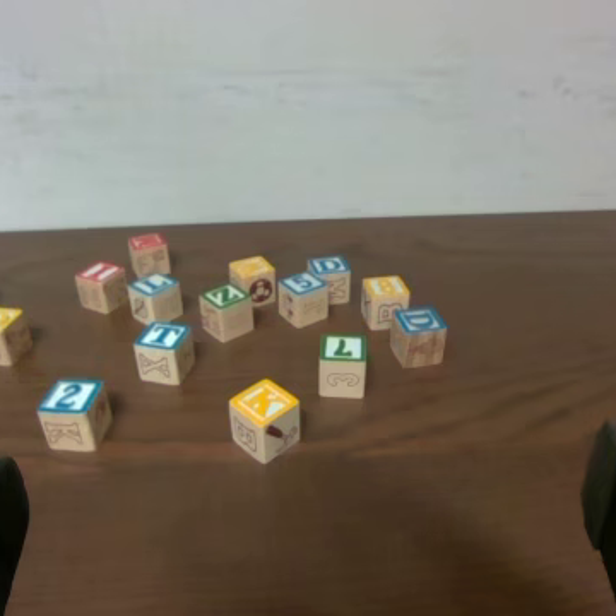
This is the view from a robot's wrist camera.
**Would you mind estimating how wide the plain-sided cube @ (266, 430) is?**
About 4.3 cm, judging by the image.

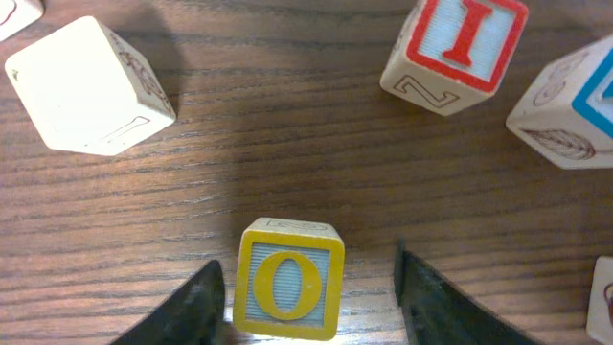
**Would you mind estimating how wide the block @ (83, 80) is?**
About 4.0 cm, judging by the image.

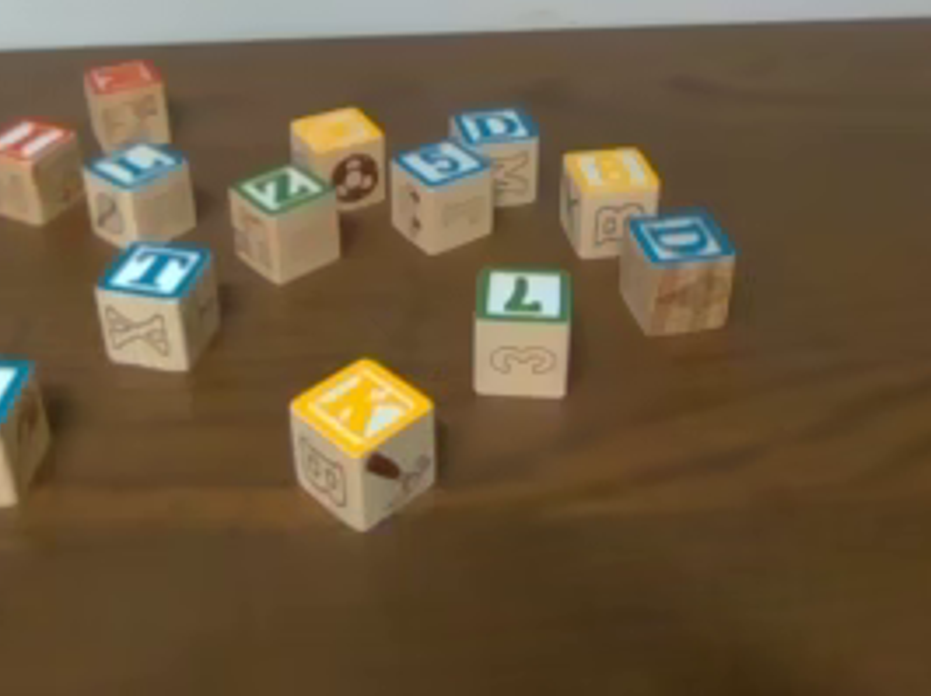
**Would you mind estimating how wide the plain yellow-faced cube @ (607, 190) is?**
About 3.6 cm, judging by the image.

